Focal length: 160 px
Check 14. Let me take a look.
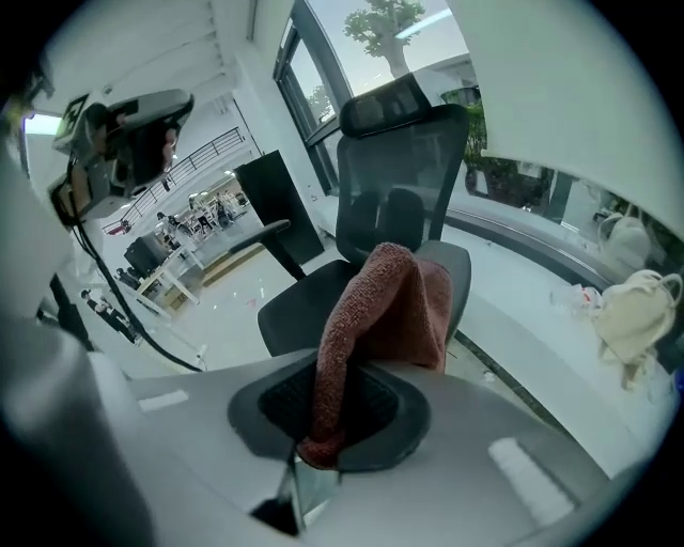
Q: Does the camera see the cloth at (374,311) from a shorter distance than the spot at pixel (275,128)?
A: Yep
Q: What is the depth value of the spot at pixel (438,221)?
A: About 400 millimeters
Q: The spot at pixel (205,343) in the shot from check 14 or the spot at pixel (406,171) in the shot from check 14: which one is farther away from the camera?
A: The spot at pixel (205,343) in the shot from check 14
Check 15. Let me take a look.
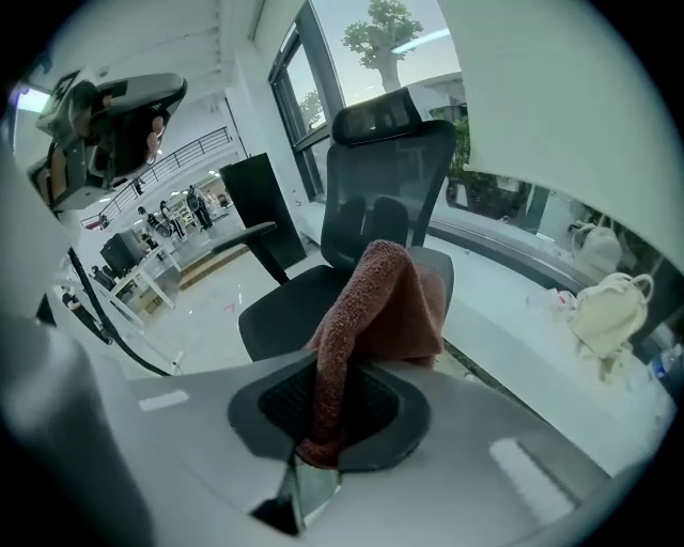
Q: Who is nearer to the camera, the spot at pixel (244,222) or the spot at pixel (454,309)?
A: The spot at pixel (454,309)
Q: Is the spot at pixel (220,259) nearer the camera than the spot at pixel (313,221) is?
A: Nope
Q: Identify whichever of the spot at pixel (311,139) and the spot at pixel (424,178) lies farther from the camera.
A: The spot at pixel (311,139)
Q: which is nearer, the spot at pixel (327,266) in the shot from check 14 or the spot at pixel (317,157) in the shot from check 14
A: The spot at pixel (327,266) in the shot from check 14
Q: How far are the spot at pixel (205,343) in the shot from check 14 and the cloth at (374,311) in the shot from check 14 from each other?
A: About 1944 millimeters
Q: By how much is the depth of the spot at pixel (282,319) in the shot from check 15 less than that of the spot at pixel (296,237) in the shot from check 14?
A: 964 millimeters
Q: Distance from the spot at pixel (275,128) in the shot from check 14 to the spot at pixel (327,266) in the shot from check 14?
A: About 1728 millimeters
